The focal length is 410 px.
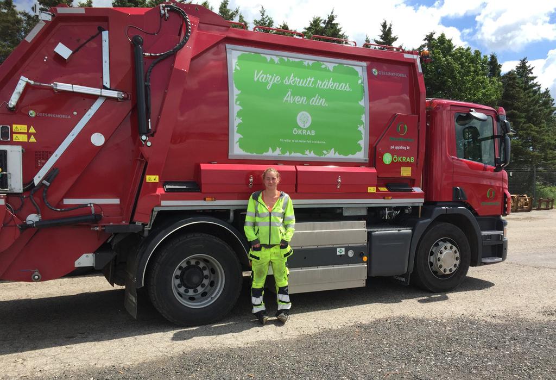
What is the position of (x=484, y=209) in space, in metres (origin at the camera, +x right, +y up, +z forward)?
(3.26, -0.30, 6.52)

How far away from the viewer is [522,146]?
33.9 meters

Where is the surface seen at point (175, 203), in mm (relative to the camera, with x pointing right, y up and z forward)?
(-1119, -148, 4504)

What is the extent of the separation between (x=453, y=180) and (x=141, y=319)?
4772mm

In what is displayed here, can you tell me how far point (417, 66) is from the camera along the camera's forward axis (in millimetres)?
6039

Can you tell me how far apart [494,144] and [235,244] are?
15.0 feet

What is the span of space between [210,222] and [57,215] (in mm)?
1536

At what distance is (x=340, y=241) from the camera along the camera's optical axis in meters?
5.36

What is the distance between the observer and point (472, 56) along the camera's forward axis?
28.2 meters

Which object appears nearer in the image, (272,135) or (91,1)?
(272,135)

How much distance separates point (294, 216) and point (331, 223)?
0.62 metres

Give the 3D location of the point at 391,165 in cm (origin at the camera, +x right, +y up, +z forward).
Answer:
(159, 34, 579)

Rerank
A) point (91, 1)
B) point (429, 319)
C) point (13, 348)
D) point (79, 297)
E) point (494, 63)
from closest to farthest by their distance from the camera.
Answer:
point (13, 348), point (429, 319), point (79, 297), point (91, 1), point (494, 63)

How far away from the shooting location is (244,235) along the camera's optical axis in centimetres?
500

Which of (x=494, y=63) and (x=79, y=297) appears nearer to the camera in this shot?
(x=79, y=297)

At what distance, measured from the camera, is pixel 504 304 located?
18.1 ft

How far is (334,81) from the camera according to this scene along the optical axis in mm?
5473

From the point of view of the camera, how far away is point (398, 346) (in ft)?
13.1

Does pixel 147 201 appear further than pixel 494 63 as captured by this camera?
No

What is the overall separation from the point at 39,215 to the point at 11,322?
1.61 metres

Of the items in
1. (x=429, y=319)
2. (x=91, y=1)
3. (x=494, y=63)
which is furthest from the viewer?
(x=494, y=63)

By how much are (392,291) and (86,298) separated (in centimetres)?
446

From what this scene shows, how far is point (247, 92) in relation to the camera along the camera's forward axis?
4.95m
